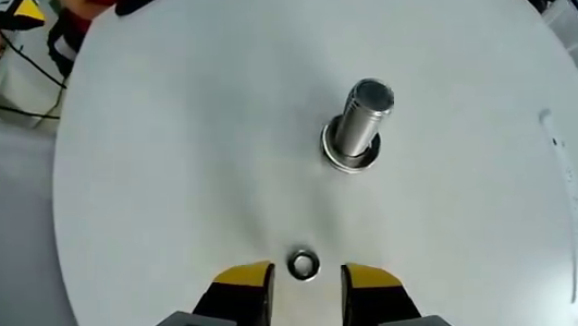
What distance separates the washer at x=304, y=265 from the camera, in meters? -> It's about 0.131m away.
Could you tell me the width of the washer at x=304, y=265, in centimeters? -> Something like 1.9cm.
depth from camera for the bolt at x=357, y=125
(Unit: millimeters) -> The camera is 99mm from the bolt at x=357, y=125.
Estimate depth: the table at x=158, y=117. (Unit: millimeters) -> About 163mm from the camera.
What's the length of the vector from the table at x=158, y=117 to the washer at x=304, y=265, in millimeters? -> About 158mm.
